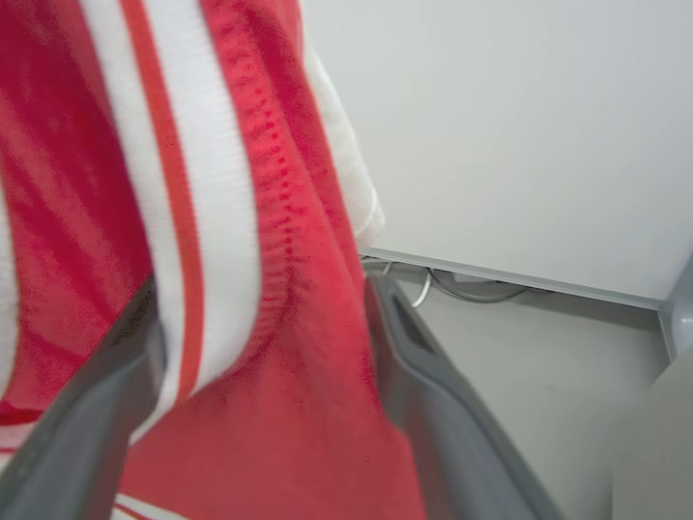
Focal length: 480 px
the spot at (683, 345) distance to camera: 651 mm
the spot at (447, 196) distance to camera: 688 mm
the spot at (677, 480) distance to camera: 354 mm
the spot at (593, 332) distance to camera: 756 mm
